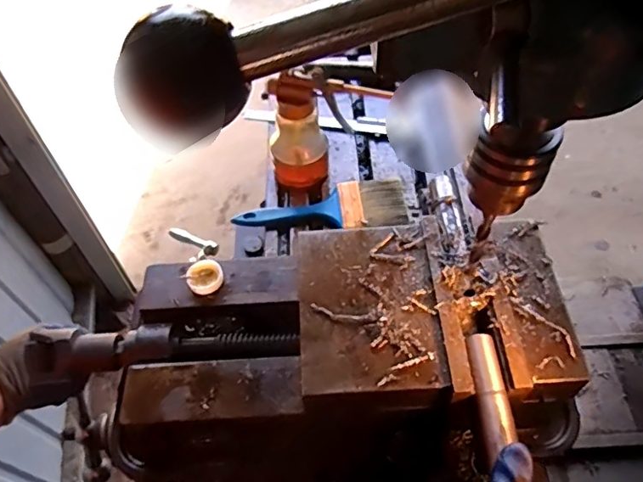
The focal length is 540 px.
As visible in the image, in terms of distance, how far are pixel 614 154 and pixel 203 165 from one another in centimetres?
134.8

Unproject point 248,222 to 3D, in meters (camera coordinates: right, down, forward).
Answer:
(-0.083, -0.021, 0.614)

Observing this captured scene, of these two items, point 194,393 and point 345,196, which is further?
point 345,196

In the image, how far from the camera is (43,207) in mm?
1240

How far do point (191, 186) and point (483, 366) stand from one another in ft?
4.977

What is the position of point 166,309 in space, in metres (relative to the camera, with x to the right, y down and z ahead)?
(-0.141, 0.062, 0.489)

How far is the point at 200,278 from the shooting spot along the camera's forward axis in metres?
0.491

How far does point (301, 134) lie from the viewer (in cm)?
60.9

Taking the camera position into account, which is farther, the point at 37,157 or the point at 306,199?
the point at 37,157

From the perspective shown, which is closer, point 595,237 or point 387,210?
point 387,210

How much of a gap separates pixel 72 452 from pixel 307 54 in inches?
52.00

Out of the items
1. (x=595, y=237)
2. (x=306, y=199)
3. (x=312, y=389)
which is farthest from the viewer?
(x=595, y=237)

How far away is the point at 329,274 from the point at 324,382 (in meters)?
0.092

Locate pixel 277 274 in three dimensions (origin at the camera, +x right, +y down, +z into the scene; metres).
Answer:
(-0.041, 0.031, 0.497)

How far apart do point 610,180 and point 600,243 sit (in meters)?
0.256

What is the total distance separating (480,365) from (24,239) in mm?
1193

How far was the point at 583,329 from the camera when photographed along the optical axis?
73.3 centimetres

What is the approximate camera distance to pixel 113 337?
0.491 metres

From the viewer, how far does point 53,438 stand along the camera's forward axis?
118.2cm

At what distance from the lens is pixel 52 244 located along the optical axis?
4.339ft

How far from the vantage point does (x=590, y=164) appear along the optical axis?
5.876 ft

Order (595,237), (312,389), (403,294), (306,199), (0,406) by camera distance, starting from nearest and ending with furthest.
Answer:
(312,389), (403,294), (0,406), (306,199), (595,237)

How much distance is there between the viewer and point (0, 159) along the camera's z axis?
3.589 ft
